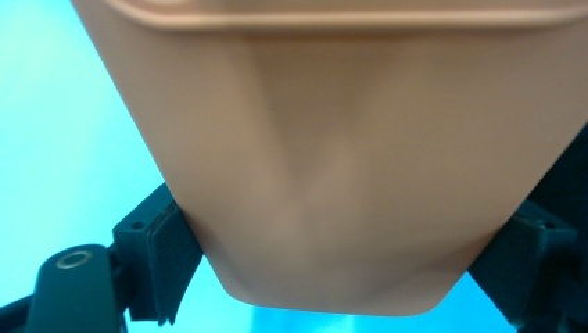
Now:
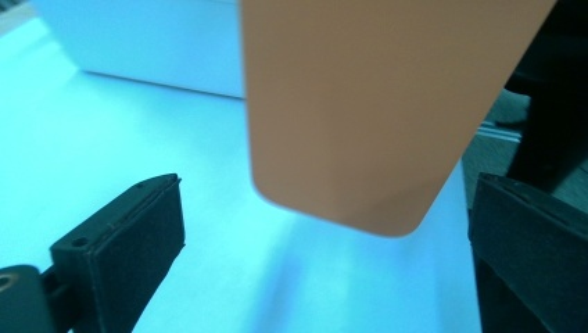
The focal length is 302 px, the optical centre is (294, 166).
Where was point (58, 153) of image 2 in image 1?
[16, 85]
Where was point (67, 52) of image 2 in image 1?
out of view
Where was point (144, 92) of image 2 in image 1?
out of view
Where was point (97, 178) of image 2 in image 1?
[68, 111]
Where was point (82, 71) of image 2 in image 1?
out of view
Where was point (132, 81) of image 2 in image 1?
out of view
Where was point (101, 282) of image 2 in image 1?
on the gripper
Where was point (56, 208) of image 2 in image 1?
[35, 152]
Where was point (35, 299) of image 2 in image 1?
on the gripper
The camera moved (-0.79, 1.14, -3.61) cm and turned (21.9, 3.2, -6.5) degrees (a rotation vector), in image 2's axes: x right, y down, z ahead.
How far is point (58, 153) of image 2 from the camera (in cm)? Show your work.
In image 1: (16, 85)
Lens distortion: small
With the camera's turn undone = (16, 85) rotated by (-21.9, -3.2, 6.5) degrees = (2, 169)
Disparity in x = 2 - 58 = -56 px
Pixels from centre = 2 - 294 = -292 px
Depth = (focal length · move right - pixels from centre · move ahead) / disparity = (302 · (-0.79) - (-292) · (-3.61)) / (-56) = (-238.58 - 1054.12) / (-56) = -1292.7 / (-56) = 23.1 cm
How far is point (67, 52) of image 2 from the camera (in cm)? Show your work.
In image 1: out of view, so can't triangulate
Estimated depth ≈ 27.9 cm
